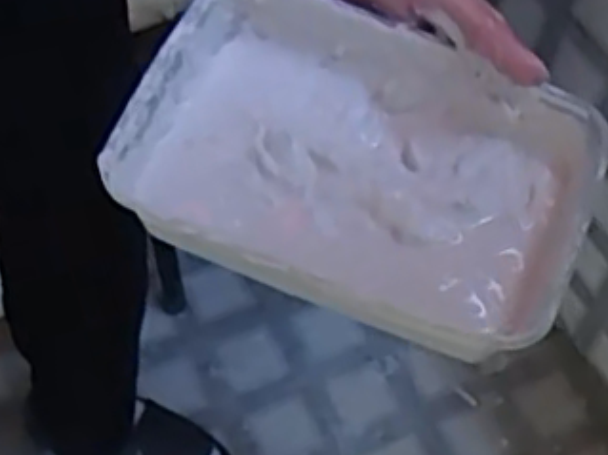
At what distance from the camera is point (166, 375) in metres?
1.227

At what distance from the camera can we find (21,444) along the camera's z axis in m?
1.198

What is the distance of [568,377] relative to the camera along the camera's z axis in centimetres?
125.2

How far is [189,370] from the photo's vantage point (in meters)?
1.241

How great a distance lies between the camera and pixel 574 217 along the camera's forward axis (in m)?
0.389

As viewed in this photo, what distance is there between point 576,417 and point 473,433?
0.124m

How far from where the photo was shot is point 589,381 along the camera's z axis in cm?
124.5

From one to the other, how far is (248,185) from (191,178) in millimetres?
22

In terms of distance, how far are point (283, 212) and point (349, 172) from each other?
1.25 inches

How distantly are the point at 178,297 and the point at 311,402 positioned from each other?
200 millimetres

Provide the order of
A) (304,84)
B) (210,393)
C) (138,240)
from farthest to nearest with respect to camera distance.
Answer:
1. (210,393)
2. (138,240)
3. (304,84)

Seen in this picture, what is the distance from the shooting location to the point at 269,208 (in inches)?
15.84

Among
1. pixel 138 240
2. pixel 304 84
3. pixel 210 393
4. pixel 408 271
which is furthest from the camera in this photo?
pixel 210 393

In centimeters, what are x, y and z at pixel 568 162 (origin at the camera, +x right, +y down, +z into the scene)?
(10.5, -2.6, 41.8)

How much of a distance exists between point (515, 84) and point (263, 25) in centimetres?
10.6

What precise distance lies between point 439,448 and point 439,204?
0.839m

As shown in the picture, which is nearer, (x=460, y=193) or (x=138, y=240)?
(x=460, y=193)

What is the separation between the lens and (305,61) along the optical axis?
1.434 feet

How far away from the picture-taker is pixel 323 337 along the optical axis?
128.1cm

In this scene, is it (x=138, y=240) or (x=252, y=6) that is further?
(x=138, y=240)

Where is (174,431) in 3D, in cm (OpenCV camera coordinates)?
(-13.9, 21.9, 115.3)

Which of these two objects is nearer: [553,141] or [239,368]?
[553,141]

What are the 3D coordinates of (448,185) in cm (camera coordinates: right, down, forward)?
(5.7, -1.6, 41.6)
